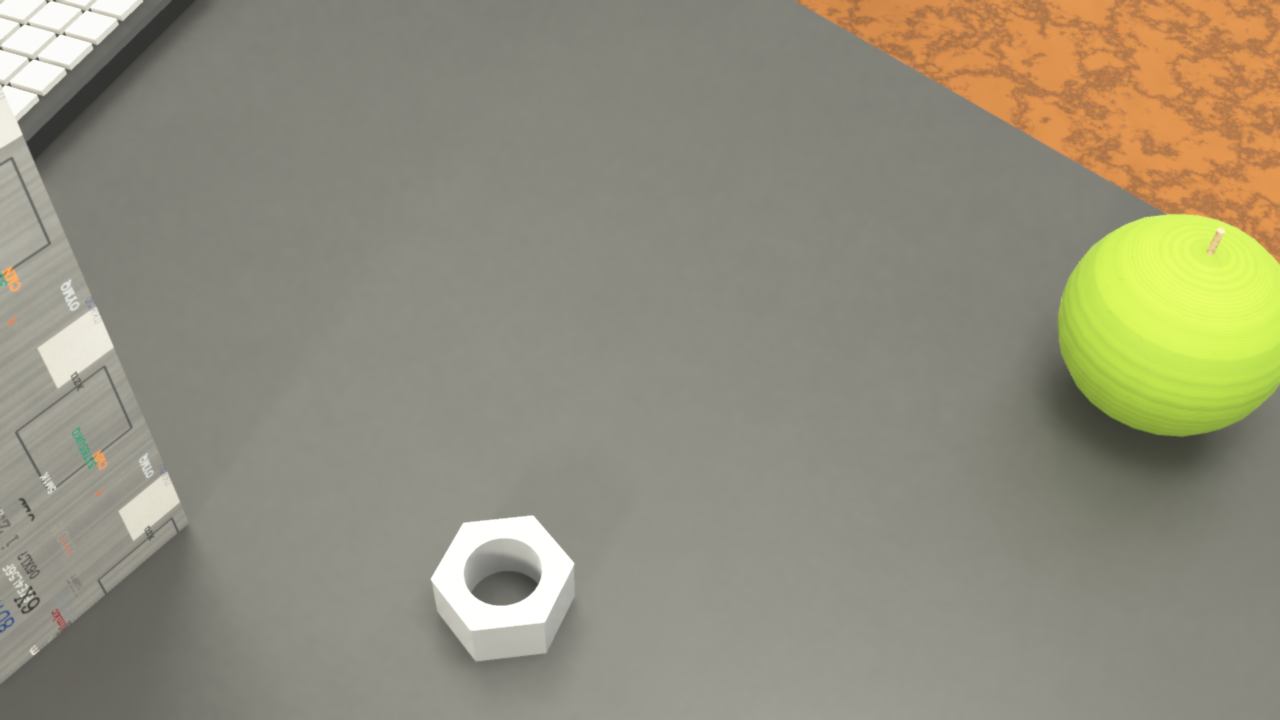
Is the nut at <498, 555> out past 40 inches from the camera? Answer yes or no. no
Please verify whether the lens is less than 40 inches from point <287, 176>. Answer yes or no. yes
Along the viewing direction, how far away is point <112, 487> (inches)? 16.2
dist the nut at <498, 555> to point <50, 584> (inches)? 5.4
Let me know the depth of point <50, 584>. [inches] 16.1
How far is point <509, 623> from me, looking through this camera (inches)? 16.1
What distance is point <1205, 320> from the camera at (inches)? 17.1
